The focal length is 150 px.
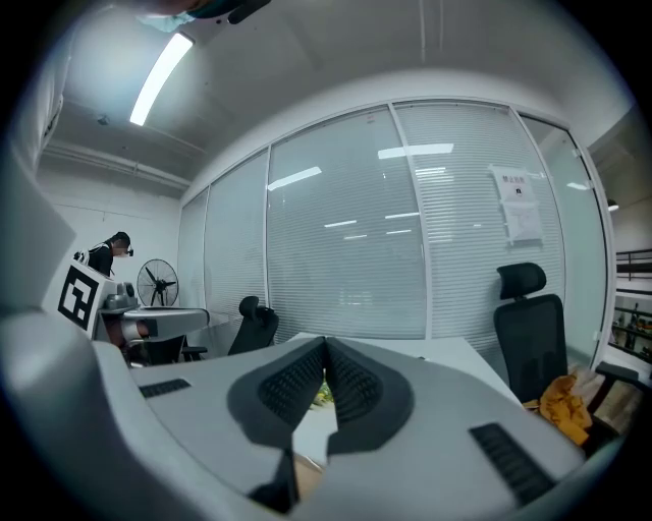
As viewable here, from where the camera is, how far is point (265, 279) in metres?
1.14

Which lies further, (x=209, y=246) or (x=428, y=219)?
(x=209, y=246)

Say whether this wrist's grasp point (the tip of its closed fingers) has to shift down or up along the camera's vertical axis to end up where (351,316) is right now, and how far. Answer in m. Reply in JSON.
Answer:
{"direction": "down", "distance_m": 0.284}

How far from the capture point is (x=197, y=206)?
1.74m

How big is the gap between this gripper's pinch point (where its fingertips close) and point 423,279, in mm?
832

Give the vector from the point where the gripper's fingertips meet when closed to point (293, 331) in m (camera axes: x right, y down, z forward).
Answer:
(-0.244, 0.452, 0.931)

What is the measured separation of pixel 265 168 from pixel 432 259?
1503 millimetres

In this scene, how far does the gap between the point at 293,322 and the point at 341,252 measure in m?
0.60

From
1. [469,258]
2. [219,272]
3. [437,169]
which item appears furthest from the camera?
[219,272]

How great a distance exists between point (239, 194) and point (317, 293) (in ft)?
4.09

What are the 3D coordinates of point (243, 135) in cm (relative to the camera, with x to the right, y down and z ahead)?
(-103.7, -154.1, 142.9)

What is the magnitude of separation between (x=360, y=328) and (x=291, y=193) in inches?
41.52

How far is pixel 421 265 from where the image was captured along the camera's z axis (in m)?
0.76

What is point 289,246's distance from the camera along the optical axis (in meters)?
1.08

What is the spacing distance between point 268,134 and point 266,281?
1469mm

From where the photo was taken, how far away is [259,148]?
4.158ft

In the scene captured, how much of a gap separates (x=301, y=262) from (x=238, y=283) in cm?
70.1

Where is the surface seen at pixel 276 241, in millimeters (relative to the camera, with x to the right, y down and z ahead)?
(-395, -150, 1124)

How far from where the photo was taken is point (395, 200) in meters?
0.82

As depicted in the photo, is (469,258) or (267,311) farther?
(267,311)

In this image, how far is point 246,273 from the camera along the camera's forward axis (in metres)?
1.24

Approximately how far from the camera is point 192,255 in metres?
1.72

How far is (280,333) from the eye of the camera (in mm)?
1081

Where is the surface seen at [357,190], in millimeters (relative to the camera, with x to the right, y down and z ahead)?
(179, -447, 912)

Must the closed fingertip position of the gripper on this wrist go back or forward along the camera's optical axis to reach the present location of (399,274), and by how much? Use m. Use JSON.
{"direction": "forward", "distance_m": 0.698}

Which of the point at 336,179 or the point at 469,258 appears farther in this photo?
the point at 336,179

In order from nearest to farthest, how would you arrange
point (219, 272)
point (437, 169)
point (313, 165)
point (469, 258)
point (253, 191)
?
point (469, 258) < point (437, 169) < point (313, 165) < point (253, 191) < point (219, 272)
